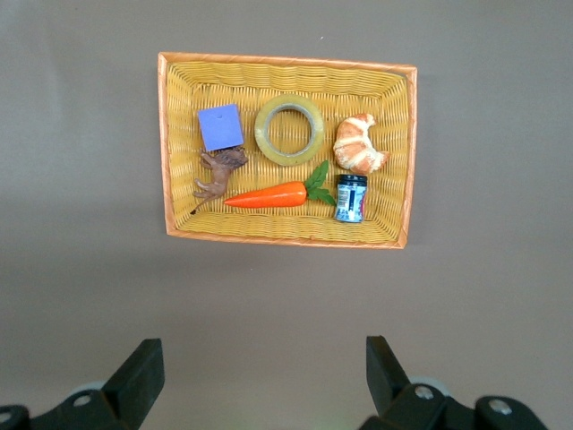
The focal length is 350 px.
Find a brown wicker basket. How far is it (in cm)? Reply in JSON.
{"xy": [195, 81], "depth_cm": 56.6}
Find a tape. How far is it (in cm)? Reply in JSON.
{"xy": [287, 102], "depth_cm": 56.1}
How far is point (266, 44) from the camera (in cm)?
57.4
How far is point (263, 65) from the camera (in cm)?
52.1
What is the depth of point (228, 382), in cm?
66.1
